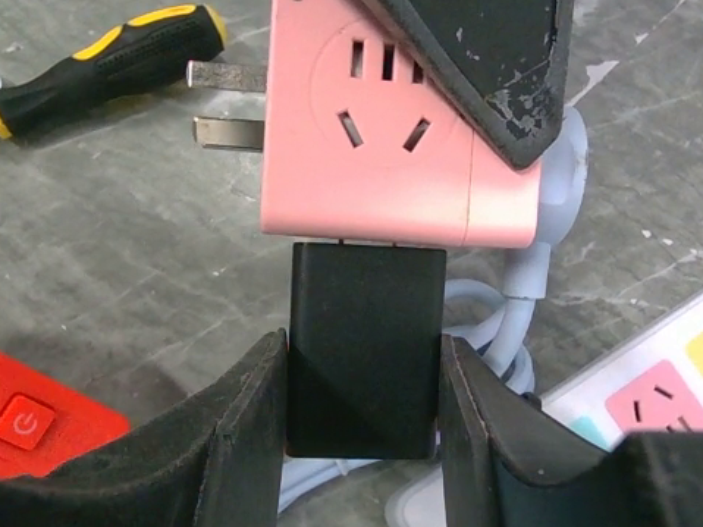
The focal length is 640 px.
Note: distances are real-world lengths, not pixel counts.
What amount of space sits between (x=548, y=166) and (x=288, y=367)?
74 millimetres

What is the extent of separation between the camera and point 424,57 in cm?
11.6

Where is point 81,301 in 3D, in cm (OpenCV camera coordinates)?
(-10.5, 1.5, 25.6)

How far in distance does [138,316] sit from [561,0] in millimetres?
198

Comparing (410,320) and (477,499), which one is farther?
(410,320)

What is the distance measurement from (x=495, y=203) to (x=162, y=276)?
171 millimetres

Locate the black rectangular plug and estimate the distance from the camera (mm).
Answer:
[366, 310], 138 mm

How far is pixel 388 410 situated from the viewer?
0.139 metres

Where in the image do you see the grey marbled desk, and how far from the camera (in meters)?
(55, 259), 0.262 meters

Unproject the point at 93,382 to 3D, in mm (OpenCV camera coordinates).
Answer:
(-97, 45, 245)

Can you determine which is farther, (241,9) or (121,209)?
(241,9)

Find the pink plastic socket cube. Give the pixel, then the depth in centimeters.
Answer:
(377, 171), 12.8 centimeters

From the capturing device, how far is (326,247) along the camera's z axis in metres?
0.137

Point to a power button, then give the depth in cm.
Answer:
(24,423), 17.7 cm

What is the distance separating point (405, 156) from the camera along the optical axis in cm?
12.8

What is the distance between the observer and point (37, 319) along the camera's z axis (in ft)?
0.828

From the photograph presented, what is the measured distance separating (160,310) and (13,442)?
3.49 inches

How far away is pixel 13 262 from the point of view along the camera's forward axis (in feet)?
0.853

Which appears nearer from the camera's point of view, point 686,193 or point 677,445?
point 677,445

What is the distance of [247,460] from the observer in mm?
98

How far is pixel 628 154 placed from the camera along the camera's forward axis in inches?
11.98
